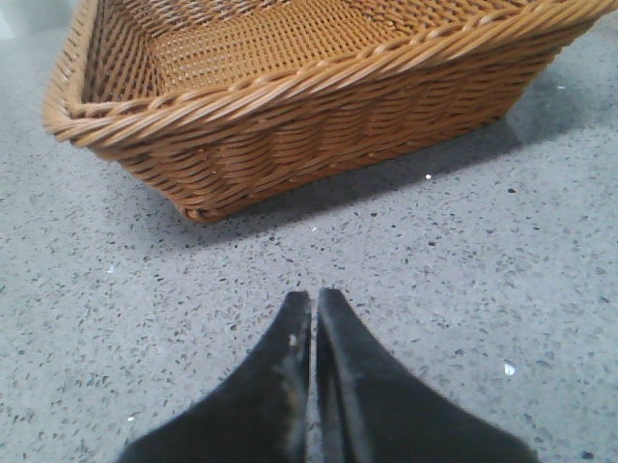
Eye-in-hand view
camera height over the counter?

approximately 13.2 centimetres

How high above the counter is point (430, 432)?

approximately 6.9 centimetres

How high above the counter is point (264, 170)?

approximately 2.2 centimetres

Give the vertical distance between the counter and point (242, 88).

approximately 6.5 centimetres

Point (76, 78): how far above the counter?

approximately 6.6 centimetres

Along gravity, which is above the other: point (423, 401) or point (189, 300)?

point (423, 401)

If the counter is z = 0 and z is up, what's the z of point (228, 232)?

approximately 0.0 centimetres

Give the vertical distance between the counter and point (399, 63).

approximately 6.3 centimetres

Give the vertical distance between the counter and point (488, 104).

approximately 1.8 centimetres

